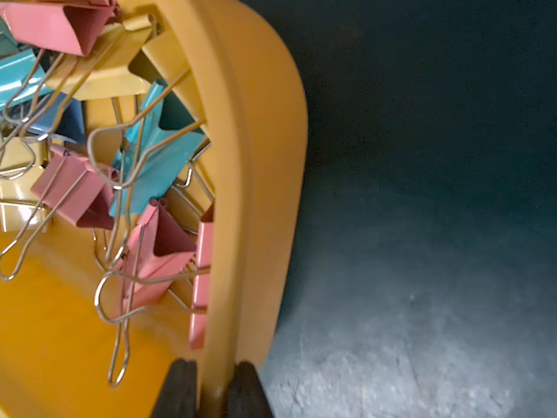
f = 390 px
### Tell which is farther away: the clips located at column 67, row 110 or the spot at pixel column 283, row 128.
The clips located at column 67, row 110 is further away.

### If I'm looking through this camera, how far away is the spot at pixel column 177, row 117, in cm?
It's about 13.4 centimetres away.

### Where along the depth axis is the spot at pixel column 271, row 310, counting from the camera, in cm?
Close to 13.7 centimetres.

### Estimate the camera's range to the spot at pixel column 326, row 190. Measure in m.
0.141 metres from the camera.

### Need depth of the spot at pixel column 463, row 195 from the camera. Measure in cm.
12.6 centimetres.

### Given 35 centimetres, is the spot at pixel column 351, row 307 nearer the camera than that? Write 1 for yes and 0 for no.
1

